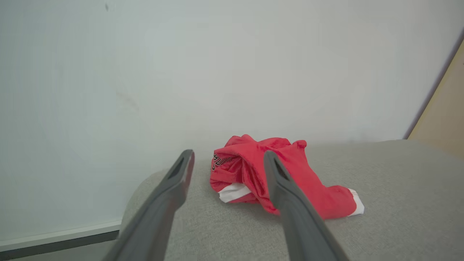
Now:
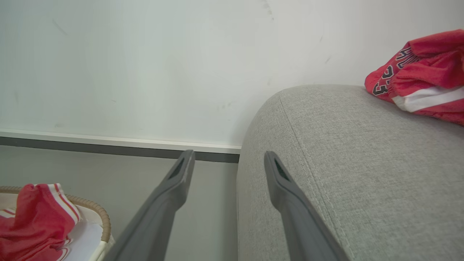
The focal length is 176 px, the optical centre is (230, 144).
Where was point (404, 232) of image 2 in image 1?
out of view
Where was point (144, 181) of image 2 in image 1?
out of view
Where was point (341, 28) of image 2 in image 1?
[201, 110]
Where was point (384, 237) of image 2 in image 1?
out of view
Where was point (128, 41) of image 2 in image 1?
out of view
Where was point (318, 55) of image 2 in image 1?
[189, 131]
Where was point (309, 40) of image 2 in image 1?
[177, 122]
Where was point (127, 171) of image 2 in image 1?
out of view
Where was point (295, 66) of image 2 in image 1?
[171, 141]
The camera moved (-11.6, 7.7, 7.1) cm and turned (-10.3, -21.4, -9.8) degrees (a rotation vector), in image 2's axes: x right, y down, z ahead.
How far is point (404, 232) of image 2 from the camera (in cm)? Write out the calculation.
Match in image 1: out of view, so can't triangulate
Depth by eye ≈ 10.2 cm
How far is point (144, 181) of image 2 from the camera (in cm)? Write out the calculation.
Match in image 1: out of view, so can't triangulate
Depth by eye ≈ 51.4 cm
